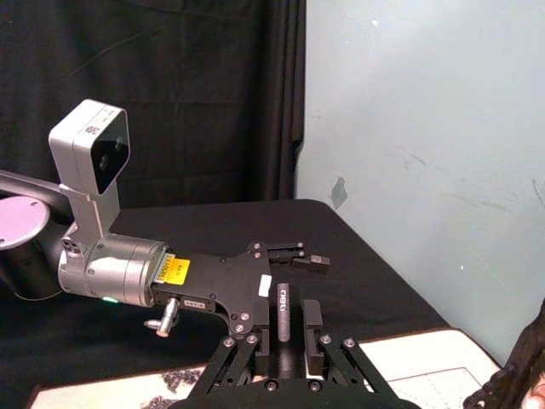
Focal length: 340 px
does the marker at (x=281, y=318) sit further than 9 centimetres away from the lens Yes
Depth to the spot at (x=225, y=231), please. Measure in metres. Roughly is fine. 0.65 metres
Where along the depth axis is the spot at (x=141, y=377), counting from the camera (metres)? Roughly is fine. 0.34 metres
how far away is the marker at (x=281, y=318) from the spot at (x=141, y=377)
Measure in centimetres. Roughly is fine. 27 centimetres
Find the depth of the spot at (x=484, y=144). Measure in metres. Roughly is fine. 0.38 metres
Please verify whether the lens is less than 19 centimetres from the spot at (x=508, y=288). No
